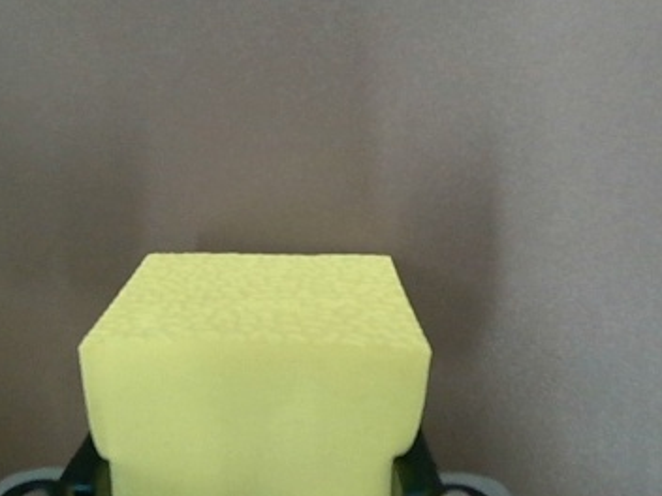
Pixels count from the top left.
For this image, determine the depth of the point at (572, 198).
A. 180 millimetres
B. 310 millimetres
A
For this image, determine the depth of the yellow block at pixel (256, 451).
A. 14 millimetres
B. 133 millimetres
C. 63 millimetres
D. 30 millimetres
B
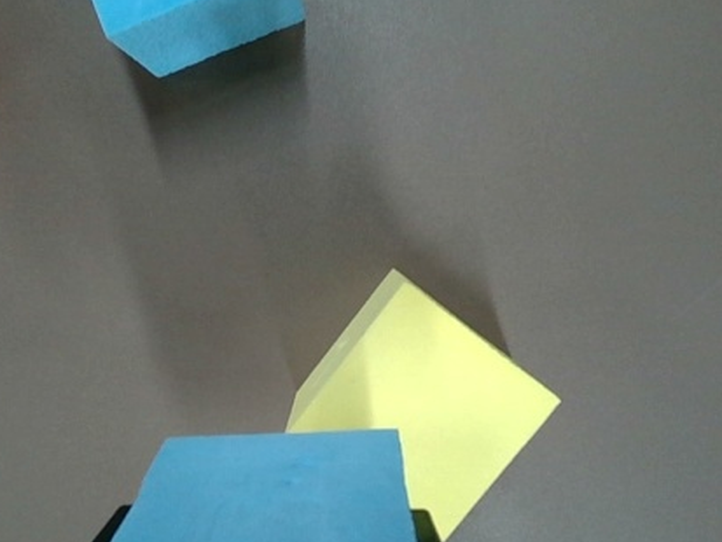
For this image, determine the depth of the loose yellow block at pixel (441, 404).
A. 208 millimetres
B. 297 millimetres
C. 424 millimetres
A
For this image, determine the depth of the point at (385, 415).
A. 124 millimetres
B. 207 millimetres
B
